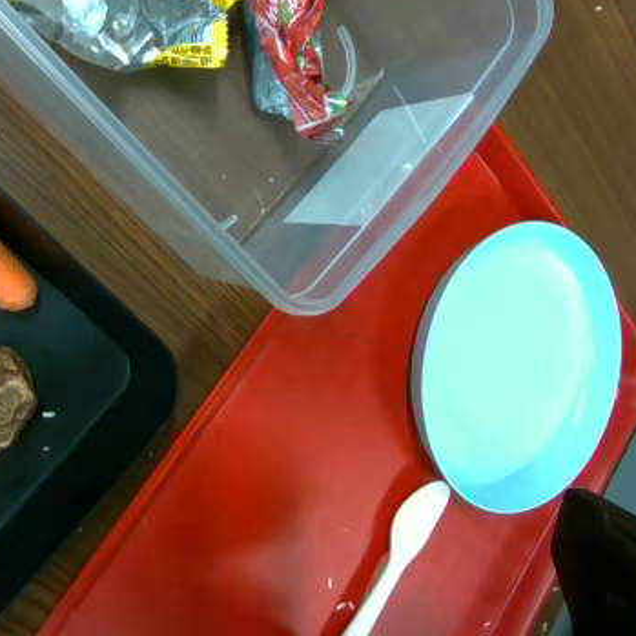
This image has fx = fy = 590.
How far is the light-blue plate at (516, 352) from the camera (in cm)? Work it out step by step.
Actual size ≈ 18.4 cm
Opposite edges: (516, 225), (516, 511)
Size in pixels = 511 - 225 = 286 px
Depth = focal length · actual size / size in pixels = 590 · 18.4 / 286 = 38.0 cm
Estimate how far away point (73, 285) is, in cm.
24.2
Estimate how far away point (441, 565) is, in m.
0.377
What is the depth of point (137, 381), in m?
0.267
